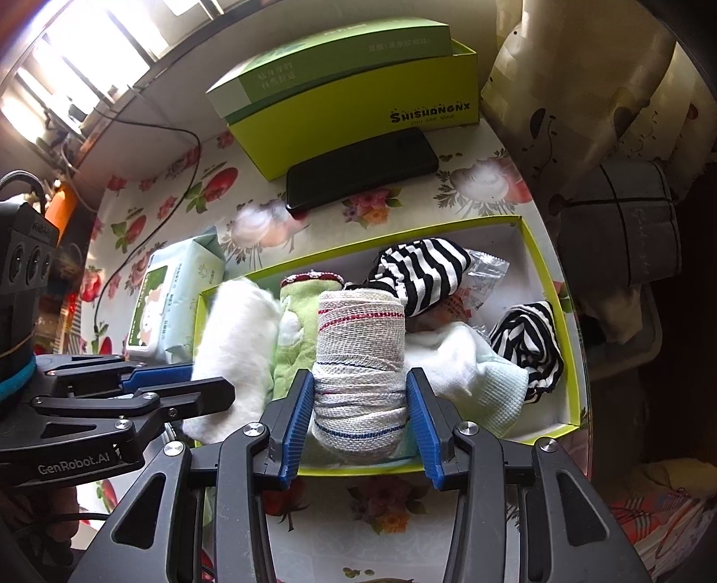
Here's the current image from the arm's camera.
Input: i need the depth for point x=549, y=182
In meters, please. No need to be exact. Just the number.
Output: 0.28
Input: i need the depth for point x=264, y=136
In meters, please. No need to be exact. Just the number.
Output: 0.25
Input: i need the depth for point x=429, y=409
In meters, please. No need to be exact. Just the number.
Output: 0.09
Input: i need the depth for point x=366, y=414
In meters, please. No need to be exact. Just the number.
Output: 0.11
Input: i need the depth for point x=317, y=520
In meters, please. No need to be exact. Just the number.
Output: 0.17
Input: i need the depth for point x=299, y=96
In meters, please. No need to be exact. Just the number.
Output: 0.21
